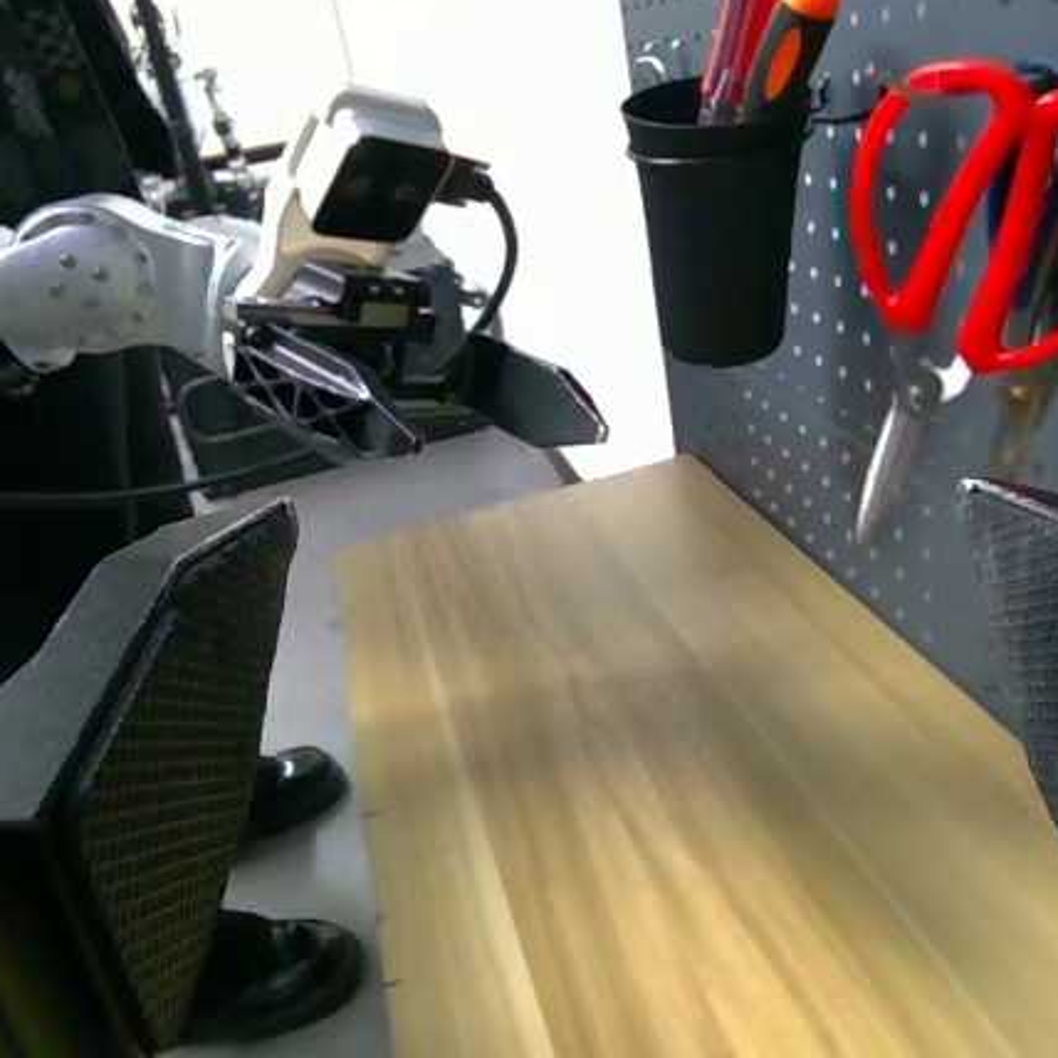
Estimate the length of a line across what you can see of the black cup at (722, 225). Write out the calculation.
Actual size ≈ 6.4 cm
Edge pixels: (645, 216), (790, 233)
Size in the image = √((790 − 645)² + (233 − 216)²) = 146 px
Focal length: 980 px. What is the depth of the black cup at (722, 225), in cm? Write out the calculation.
Distance from the camera = focal length × actual size / size in the image = 980 × 6.4 / 146 = 43.0 cm
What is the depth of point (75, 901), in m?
0.06
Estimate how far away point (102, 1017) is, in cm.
6.6
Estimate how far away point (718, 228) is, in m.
0.42
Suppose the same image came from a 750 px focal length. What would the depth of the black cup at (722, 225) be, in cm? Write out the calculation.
Distance from the camera = focal length × actual size / size in the image = 750 × 6.4 / 146 = 32.9 cm
